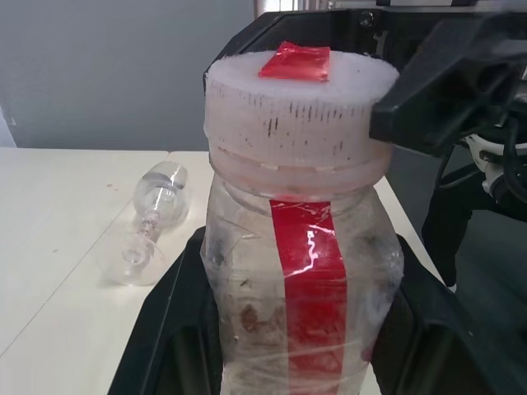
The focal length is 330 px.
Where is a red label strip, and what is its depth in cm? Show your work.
Location: (311, 259)
Endpoints: (286, 299), (346, 293)
Span in the image = sqrt((346 - 286)^2 + (299 - 293)^2) = 60 px
Real span: about 1.1 cm
Depth = focal length * real span / span in the image = 330 * 1.1 / 60 = 6.1 cm
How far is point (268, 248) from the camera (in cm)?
6.1
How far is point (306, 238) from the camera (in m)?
0.060
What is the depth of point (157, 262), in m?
0.331
